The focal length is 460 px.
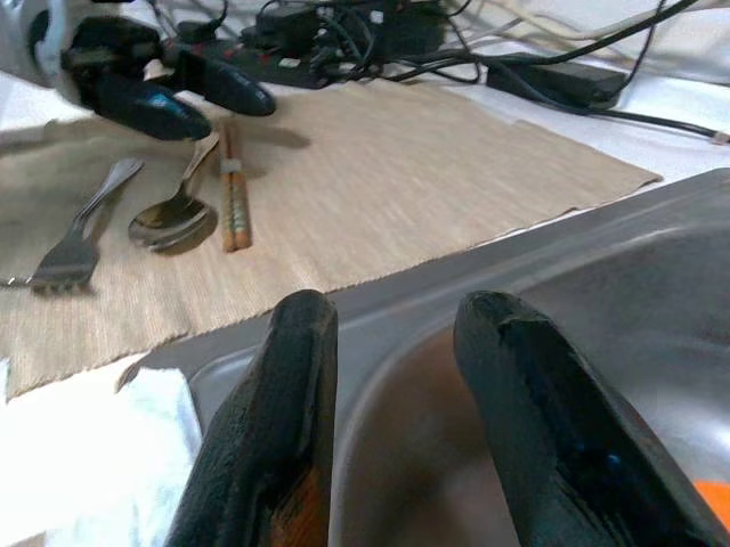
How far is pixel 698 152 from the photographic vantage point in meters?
0.367

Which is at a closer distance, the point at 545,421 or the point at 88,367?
the point at 545,421

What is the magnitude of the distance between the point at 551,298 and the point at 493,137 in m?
0.190

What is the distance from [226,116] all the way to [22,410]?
0.331m

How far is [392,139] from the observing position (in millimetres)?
385

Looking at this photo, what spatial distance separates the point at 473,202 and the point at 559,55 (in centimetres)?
31.3

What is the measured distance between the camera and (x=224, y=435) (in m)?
0.063

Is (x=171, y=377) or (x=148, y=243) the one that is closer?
(x=171, y=377)

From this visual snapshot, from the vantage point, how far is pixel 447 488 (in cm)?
23.9

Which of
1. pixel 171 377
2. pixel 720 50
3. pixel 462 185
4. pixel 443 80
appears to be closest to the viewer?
pixel 171 377

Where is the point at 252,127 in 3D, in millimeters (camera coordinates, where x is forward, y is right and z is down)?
(408, -96, -123)

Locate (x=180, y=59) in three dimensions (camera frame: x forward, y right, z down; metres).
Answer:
(0.324, -0.127, -0.145)

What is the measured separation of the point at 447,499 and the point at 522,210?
0.569 ft

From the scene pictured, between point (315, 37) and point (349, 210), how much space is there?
353 mm

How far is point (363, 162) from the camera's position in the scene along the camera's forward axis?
1.133 feet

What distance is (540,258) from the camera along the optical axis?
9.74 inches

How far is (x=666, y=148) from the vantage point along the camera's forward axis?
1.227 feet

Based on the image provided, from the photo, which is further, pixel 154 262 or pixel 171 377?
pixel 154 262

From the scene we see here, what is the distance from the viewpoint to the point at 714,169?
339mm

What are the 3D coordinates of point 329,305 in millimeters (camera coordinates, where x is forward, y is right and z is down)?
(100, -7, 9)

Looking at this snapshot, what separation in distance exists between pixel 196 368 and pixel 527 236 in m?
0.189

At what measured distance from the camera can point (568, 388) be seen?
0.215ft

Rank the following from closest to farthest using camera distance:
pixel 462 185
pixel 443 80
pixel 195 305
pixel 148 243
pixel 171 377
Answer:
pixel 171 377 → pixel 195 305 → pixel 148 243 → pixel 462 185 → pixel 443 80
